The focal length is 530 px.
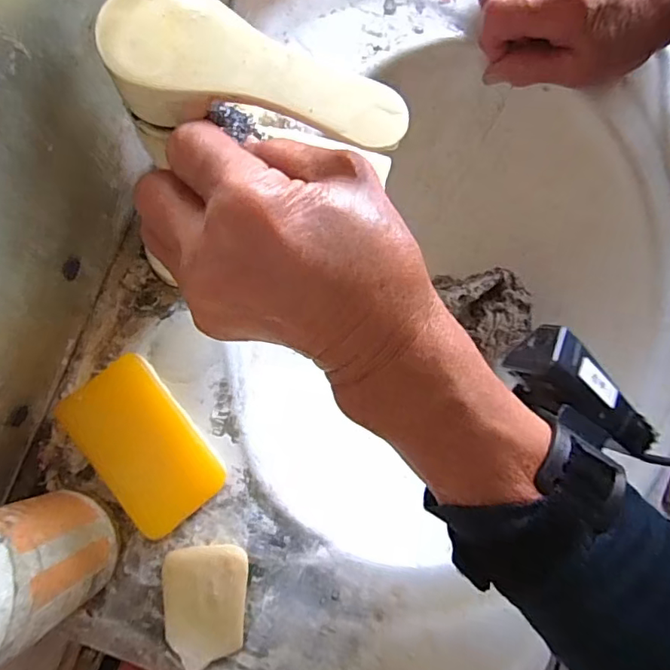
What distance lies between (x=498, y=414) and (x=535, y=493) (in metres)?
0.03

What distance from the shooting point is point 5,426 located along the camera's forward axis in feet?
0.91

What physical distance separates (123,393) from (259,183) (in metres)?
0.20

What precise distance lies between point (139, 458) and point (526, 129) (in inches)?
15.52

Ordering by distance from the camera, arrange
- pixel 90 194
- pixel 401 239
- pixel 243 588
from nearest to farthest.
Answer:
pixel 401 239, pixel 90 194, pixel 243 588

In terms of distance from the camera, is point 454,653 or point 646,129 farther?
point 646,129

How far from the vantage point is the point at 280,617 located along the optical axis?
1.070 ft

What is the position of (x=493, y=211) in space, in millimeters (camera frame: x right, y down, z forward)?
(141, -113, 485)

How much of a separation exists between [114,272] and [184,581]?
19.5cm

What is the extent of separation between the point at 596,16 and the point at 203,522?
42.3 centimetres

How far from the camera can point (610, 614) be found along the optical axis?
0.726 ft

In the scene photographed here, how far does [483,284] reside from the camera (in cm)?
42.1

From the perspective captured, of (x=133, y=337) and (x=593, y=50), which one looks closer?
(x=133, y=337)

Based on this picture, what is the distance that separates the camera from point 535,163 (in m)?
0.46

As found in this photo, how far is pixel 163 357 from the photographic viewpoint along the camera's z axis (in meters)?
0.34

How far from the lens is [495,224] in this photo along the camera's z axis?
1.593ft

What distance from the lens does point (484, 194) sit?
19.09 inches

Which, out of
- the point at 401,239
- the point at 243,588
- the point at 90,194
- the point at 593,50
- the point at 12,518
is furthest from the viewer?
the point at 593,50

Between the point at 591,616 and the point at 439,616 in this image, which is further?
the point at 439,616

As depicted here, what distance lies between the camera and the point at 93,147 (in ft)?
0.87

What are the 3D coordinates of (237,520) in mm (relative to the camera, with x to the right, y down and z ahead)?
(-62, 115, 334)

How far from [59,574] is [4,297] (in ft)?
0.42

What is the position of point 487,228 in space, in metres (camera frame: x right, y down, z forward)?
(0.137, -0.098, 0.489)
